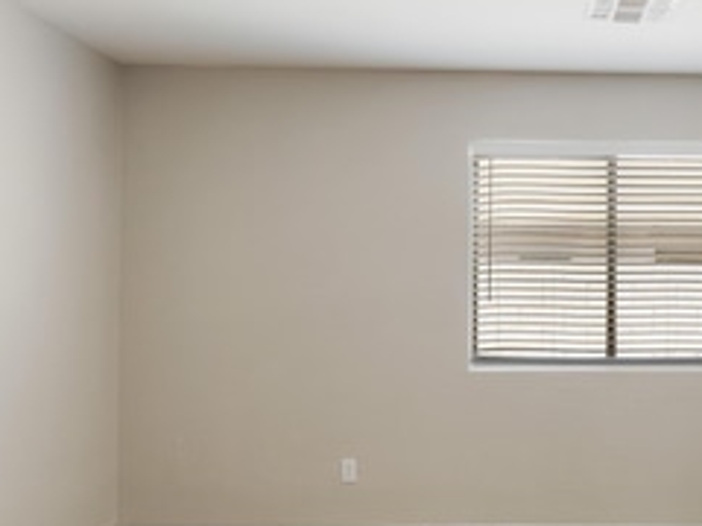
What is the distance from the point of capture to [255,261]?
186 inches

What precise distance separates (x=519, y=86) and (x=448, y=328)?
130 cm

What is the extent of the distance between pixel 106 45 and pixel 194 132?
56 cm

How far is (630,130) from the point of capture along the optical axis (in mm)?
4402

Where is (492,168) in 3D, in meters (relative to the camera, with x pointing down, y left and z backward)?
(-0.50, -0.76, -4.63)

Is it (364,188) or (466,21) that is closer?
(466,21)

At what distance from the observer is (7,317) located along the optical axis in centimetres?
395

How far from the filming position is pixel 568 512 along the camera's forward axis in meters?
4.37

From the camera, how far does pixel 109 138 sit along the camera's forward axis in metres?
4.79

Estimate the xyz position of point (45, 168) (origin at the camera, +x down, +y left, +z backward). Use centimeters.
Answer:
(-39, 125, -423)

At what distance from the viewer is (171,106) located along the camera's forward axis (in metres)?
4.85

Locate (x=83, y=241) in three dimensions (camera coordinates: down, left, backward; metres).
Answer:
(-0.09, 1.19, -4.54)

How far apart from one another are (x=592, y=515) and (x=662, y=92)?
223cm

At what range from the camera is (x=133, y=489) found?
482cm

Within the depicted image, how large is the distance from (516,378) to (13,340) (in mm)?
2238

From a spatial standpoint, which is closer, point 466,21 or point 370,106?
point 466,21

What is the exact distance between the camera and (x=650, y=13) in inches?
133

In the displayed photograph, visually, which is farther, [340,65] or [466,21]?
[340,65]

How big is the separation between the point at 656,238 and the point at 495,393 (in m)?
1.19

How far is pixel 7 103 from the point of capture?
13.0 ft

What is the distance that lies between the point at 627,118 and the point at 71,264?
2.75 meters
